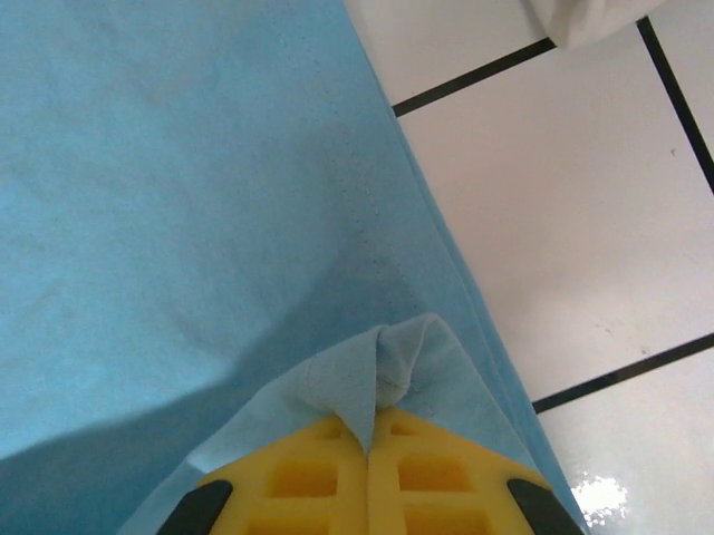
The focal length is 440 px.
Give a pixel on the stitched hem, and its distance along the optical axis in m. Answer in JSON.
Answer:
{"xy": [368, 223], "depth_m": 0.136}

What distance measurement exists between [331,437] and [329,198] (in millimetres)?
79

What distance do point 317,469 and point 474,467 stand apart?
0.081 feet

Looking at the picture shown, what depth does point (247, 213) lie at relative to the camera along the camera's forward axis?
140mm

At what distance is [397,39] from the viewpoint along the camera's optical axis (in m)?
0.136

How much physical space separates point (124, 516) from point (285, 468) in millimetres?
109

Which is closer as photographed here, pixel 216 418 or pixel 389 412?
pixel 389 412

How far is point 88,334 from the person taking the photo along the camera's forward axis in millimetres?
144

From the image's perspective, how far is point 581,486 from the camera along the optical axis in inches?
5.16

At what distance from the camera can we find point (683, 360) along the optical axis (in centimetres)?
12.9

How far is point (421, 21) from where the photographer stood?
13.5 cm

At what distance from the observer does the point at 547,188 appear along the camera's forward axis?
132mm

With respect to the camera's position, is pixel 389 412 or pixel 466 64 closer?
pixel 389 412

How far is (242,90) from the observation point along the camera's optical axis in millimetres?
140

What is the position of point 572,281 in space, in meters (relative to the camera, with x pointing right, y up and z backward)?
(0.065, -0.003, -0.131)

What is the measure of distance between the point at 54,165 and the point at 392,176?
112 mm

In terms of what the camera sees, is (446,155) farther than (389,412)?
Yes

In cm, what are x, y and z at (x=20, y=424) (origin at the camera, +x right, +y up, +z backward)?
(-11.3, -5.1, -14.7)
